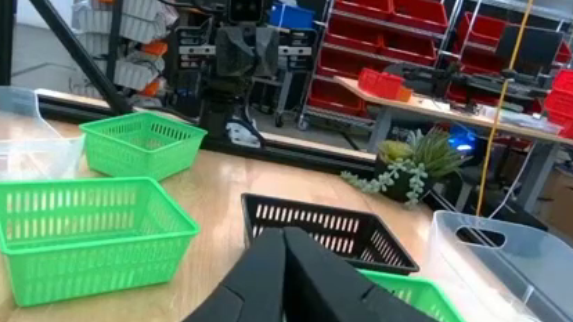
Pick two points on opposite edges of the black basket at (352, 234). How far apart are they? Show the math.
Physical span ≈ 15.7 cm
Edges: (245, 217), (401, 248)
Apparent span = sqrt((401 - 245)^2 + (248 - 217)^2) = 159 px
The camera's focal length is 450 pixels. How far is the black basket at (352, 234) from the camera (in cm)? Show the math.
Distance from the camera = focal length * physical span / apparent span = 450 * 15.7 / 159 = 44.4 cm
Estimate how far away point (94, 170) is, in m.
0.571
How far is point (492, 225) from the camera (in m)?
0.470
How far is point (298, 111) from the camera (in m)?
4.912
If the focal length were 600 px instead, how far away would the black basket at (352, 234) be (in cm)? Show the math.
Distance from the camera = focal length * physical span / apparent span = 600 * 15.7 / 159 = 59.2 cm
